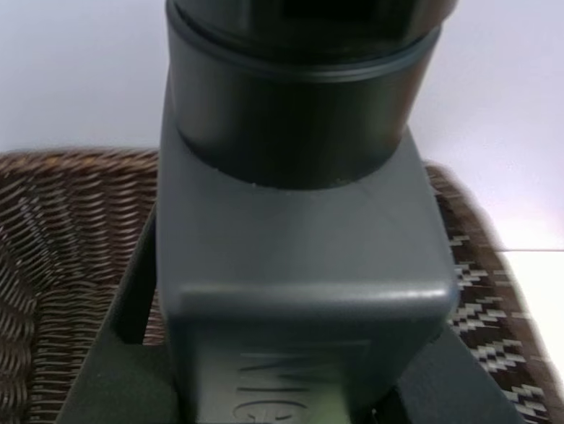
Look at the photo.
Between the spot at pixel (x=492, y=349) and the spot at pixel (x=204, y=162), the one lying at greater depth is the spot at pixel (x=492, y=349).
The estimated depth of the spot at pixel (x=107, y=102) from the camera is 0.245 m.
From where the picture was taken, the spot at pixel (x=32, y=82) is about 0.227 m away.
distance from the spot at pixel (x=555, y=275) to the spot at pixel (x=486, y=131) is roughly 0.178 m
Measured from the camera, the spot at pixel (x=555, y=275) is 0.417 m away.
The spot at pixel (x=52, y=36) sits 0.210 m from the camera.
